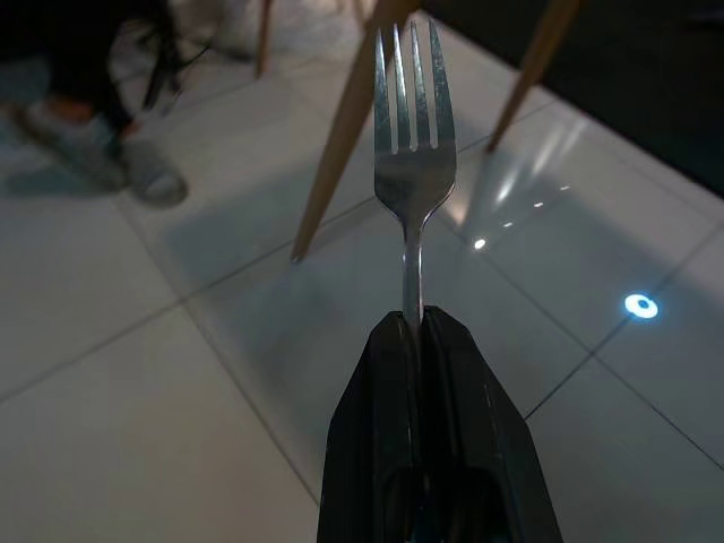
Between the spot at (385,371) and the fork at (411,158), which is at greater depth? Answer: fork at (411,158)
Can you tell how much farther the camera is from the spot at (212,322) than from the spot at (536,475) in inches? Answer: 30.8
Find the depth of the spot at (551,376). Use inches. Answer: 33.0
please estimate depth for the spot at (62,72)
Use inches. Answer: 33.3
